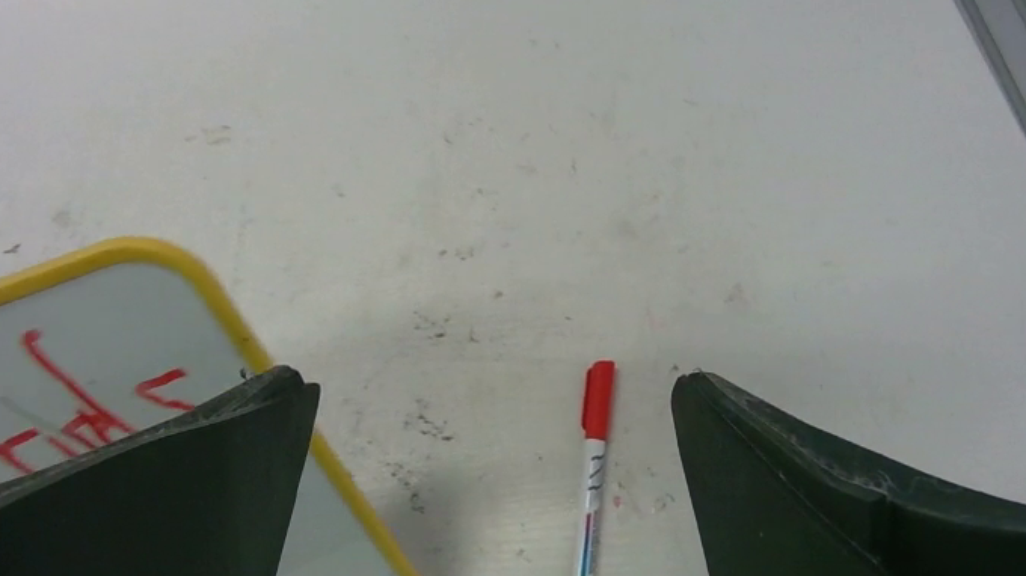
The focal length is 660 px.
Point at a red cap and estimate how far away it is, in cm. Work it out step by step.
Position in the image: (599, 386)
Edges: (593, 437), (602, 360)
Apparent span = √((602 - 593)² + (437 - 360)²) = 78 px
True span ≈ 4.0 cm
Distance from the camera = focal length × true span / apparent span = 660 × 4.0 / 78 = 33.8 cm
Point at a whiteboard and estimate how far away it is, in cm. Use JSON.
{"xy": [44, 364], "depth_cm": 18.3}
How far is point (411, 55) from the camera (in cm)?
47.3
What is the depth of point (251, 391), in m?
0.12
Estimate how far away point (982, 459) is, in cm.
30.3
